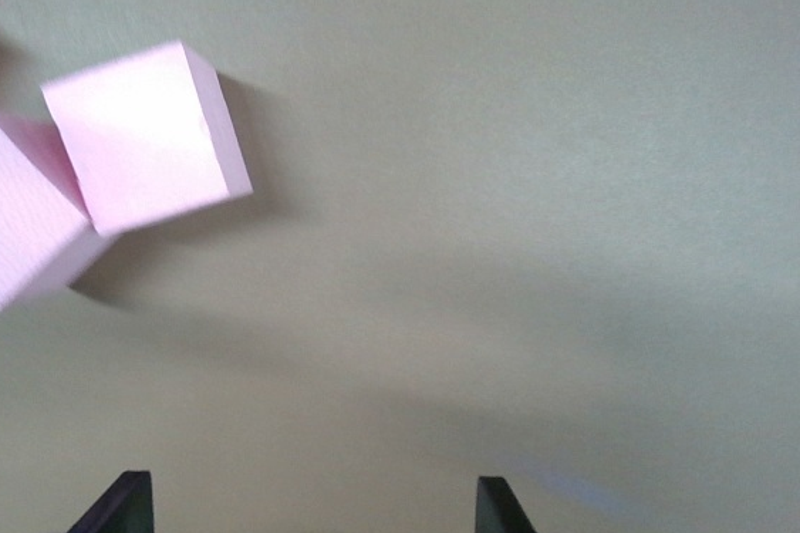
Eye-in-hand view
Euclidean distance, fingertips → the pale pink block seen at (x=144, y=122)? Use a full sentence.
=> The separation between the fingertips and the pale pink block seen at (x=144, y=122) measures 161 millimetres.
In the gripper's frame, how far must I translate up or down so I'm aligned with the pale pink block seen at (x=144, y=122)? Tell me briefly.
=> It's 127 millimetres up in the gripper's frame.
